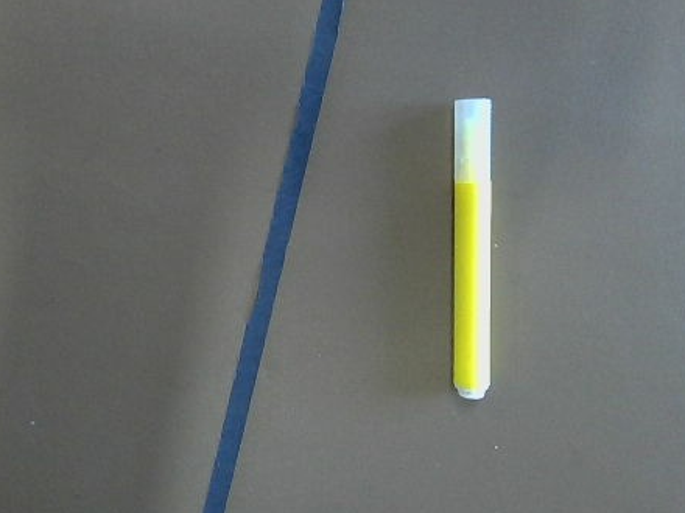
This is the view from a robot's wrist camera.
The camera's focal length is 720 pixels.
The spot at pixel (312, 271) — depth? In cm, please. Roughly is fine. The spot at pixel (312, 271) sits about 33cm away.
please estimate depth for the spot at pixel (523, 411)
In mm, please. The spot at pixel (523, 411) sits about 339mm away.
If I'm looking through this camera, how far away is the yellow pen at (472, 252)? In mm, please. The depth is 321mm.
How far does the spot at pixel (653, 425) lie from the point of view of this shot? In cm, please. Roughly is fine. 34cm, roughly.
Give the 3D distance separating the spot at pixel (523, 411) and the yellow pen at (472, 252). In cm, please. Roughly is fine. It's about 8cm.
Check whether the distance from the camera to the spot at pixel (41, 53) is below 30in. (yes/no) yes
